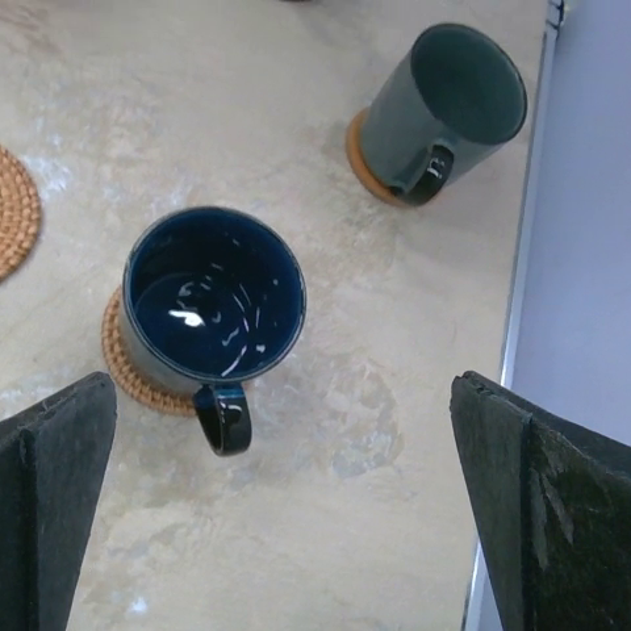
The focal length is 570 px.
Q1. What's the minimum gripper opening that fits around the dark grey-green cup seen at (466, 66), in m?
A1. 0.080 m

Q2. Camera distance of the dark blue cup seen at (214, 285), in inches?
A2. 13.7 in

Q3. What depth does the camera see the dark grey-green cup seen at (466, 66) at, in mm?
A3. 389 mm

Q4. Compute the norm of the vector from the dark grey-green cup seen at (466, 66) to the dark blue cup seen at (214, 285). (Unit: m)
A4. 0.230 m

